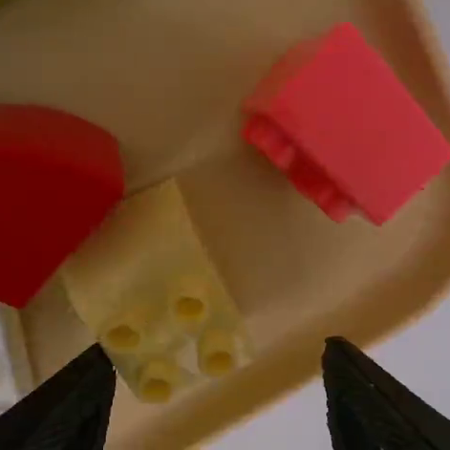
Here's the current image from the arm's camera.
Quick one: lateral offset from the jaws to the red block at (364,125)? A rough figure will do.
1 inch to the right
